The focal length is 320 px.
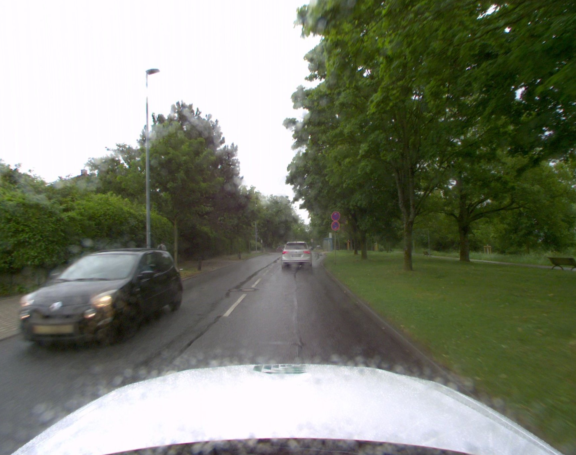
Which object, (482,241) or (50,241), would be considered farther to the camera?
(482,241)

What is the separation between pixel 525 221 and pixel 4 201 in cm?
3670

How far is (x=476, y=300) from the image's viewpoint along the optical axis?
21.7ft

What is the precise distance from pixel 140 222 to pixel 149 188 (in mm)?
4393

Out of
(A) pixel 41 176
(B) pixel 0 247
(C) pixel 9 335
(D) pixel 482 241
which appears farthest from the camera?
(D) pixel 482 241

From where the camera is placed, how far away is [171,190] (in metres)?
15.9

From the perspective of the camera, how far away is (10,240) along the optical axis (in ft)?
32.4

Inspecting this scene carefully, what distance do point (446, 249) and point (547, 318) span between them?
1885 inches

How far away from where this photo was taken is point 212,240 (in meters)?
31.0

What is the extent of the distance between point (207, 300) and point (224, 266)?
13.3 metres

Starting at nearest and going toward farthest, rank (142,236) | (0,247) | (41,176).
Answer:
(0,247) < (41,176) < (142,236)

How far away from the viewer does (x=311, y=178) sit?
874 inches

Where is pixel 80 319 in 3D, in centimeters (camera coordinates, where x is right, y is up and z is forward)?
(-356, -154, 530)

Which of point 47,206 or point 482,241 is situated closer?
point 47,206

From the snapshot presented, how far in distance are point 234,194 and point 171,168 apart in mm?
9038

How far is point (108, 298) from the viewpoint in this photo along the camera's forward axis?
5.38 meters

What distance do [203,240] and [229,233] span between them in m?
8.93

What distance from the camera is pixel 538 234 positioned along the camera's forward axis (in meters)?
30.3

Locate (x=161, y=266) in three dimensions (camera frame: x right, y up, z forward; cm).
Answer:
(-292, -89, 724)

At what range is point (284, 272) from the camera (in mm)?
17896

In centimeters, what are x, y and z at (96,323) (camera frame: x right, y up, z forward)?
(-310, -153, 500)

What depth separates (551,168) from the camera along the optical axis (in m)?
18.3

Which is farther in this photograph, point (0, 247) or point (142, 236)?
point (142, 236)
